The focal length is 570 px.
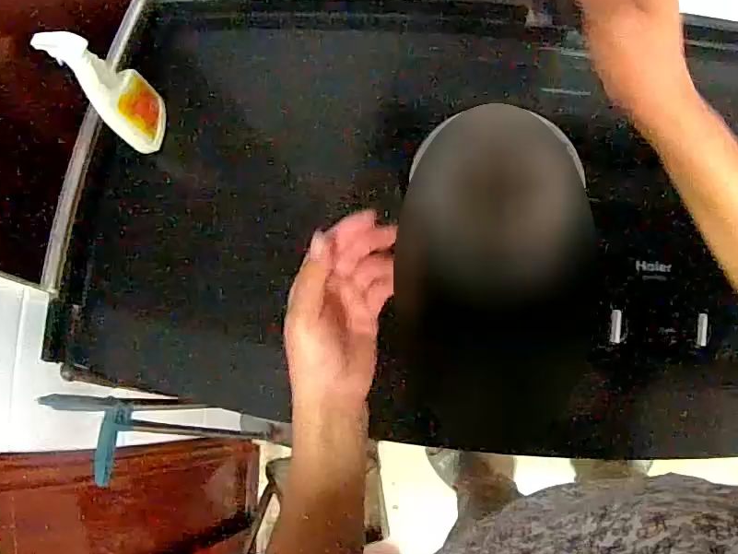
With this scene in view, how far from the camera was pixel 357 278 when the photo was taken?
0.44m

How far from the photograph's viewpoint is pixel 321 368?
382mm

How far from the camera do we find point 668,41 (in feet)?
0.80

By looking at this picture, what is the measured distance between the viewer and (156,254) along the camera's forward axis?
0.81 metres

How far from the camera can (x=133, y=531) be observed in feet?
3.01

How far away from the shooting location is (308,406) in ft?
1.27

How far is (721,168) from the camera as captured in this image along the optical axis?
0.26m

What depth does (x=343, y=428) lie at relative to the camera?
1.274ft
